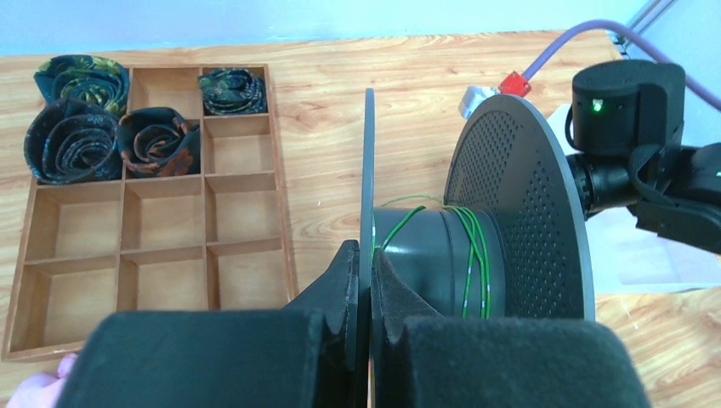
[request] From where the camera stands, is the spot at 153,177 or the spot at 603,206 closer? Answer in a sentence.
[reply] Of the spot at 153,177 and the spot at 603,206, the lower depth value goes to the spot at 603,206.
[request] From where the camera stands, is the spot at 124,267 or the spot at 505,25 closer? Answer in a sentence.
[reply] Of the spot at 124,267 and the spot at 505,25, the lower depth value goes to the spot at 124,267.
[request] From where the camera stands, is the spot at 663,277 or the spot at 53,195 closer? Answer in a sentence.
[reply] Of the spot at 663,277 and the spot at 53,195, the lower depth value goes to the spot at 53,195.
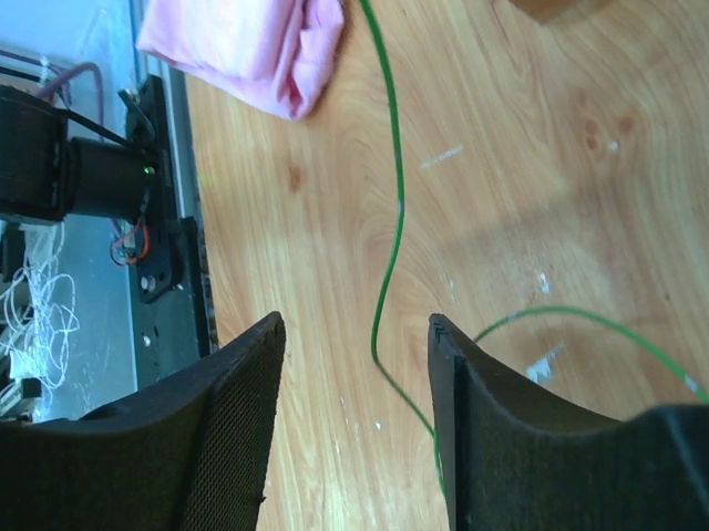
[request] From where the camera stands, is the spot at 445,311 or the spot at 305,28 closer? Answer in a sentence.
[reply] Of the spot at 445,311 and the spot at 305,28, the lower depth value goes to the spot at 445,311.
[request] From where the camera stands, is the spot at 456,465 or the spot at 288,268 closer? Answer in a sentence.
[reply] Of the spot at 456,465 and the spot at 288,268, the lower depth value goes to the spot at 456,465.
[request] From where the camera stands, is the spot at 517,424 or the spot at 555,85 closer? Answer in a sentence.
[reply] Of the spot at 517,424 and the spot at 555,85, the lower depth value goes to the spot at 517,424.
